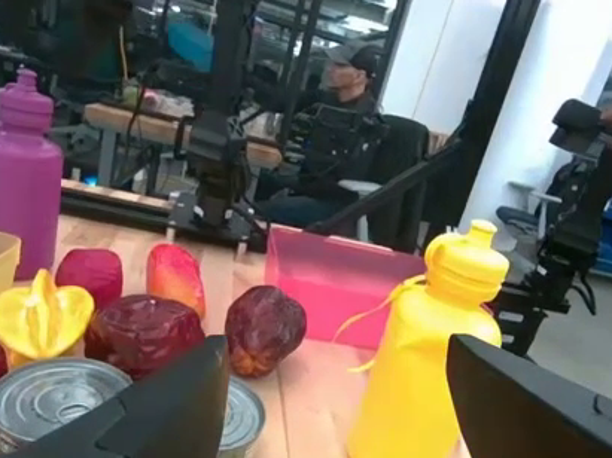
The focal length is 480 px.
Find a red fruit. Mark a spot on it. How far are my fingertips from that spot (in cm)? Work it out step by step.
Where the fingertips would meet: at (347, 356), depth ≈ 11.0 cm
Red fruit: at (174, 283), depth ≈ 46.5 cm
Forward = object depth − fingertip depth = 46.5 − 11.0 = 35.5 cm
Right of the fingertips ≈ -13.3 cm
Down from the fingertips ≈ -0.8 cm
Total distance = √(forward² + right² + down²) = √(35.5² + (-13.3)² + (-0.8)²) = 37.9 cm
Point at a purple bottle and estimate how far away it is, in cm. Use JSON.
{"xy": [20, 158], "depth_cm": 44.1}
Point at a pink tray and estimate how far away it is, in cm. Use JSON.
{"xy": [317, 259], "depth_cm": 69.4}
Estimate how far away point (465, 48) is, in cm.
415.9
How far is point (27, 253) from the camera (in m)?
0.477
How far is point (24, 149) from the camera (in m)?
0.443
